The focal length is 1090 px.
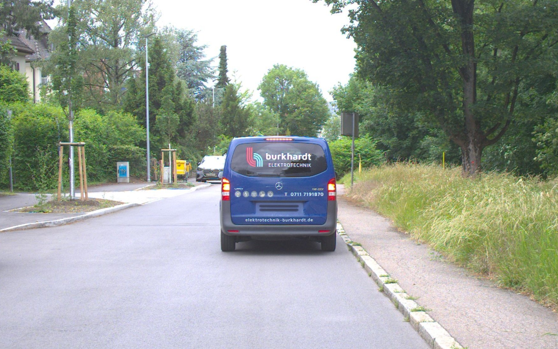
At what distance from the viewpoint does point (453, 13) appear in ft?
118

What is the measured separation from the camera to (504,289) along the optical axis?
12005mm

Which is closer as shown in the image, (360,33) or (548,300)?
(548,300)

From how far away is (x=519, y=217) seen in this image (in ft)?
41.5

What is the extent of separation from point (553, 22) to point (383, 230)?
15.0 meters

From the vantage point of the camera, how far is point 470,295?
11.4 meters

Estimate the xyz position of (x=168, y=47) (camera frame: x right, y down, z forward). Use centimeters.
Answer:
(-649, -741, 6406)

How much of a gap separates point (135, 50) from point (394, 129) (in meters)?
17.3

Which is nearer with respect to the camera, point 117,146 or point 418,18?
point 418,18

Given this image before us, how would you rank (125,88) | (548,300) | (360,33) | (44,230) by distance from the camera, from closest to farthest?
(548,300) < (44,230) < (360,33) < (125,88)

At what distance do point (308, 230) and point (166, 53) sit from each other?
49.0 m

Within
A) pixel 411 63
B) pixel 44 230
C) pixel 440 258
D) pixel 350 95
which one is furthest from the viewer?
pixel 350 95

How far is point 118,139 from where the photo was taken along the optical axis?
57383mm

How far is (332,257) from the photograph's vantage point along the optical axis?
54.7 feet

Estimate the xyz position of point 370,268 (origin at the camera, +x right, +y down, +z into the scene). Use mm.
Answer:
(1264, 1285, 14980)

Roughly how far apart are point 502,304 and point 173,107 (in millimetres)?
44060

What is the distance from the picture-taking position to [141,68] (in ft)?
240

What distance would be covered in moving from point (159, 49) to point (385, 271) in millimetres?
51607

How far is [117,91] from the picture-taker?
71211 mm

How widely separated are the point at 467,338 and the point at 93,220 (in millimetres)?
18323

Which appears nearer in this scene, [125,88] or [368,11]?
[368,11]

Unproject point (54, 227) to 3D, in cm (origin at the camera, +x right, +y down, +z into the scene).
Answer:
(-491, 115, 2375)

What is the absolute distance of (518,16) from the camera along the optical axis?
118ft
